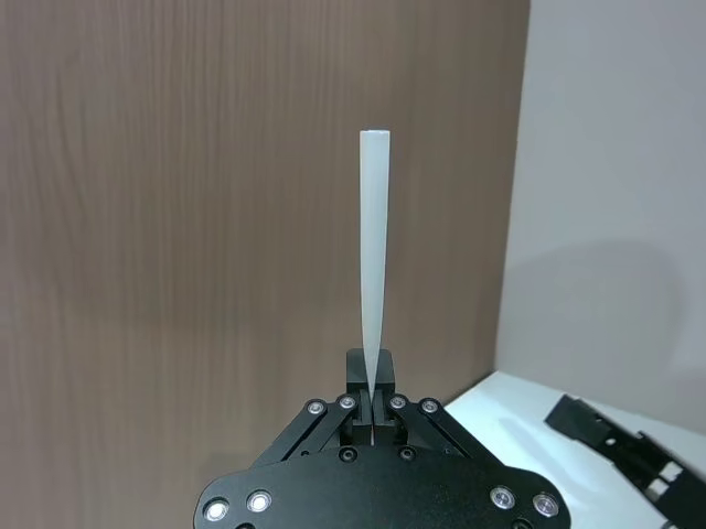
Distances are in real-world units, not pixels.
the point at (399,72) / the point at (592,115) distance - 35.0 centimetres
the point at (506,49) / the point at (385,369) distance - 55.1 centimetres
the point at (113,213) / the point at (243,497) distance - 19.4 centimetres
